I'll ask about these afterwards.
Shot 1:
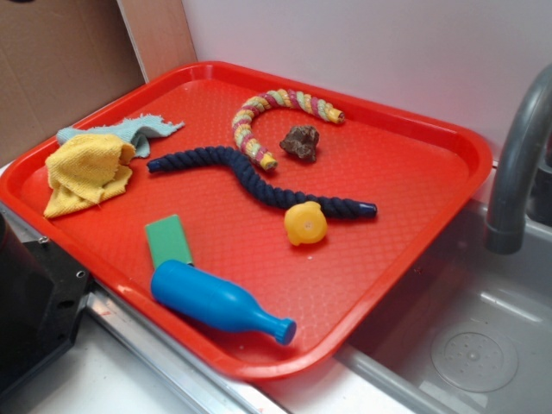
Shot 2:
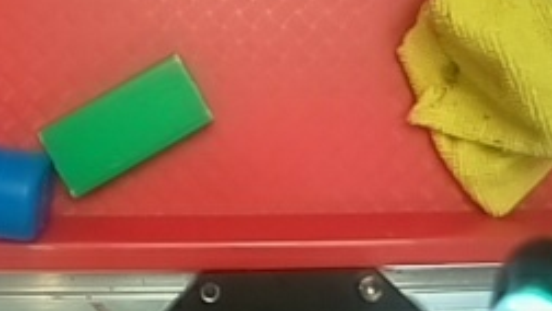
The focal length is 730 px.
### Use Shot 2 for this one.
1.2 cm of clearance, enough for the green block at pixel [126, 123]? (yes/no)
no

